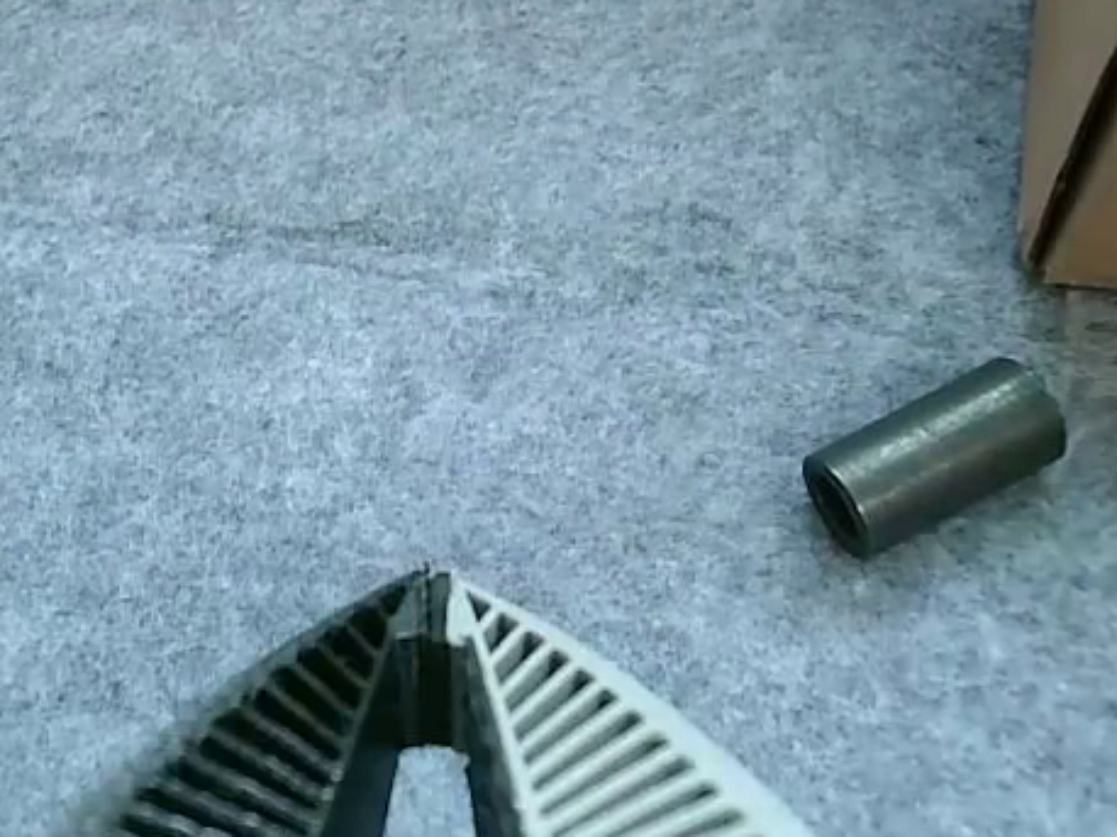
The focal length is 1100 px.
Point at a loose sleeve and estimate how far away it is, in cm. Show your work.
Position in the image: (935, 455)
Opposite edges: (910, 404), (963, 505)
Apparent span = √((963 − 910)² + (505 − 404)²) = 114 px
Real span ≈ 1.6 cm
Distance = focal length × real span ÷ apparent span = 1100 × 1.6 ÷ 114 = 15.4 cm
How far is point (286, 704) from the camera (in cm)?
10.3
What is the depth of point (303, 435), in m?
0.19
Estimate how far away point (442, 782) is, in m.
0.16
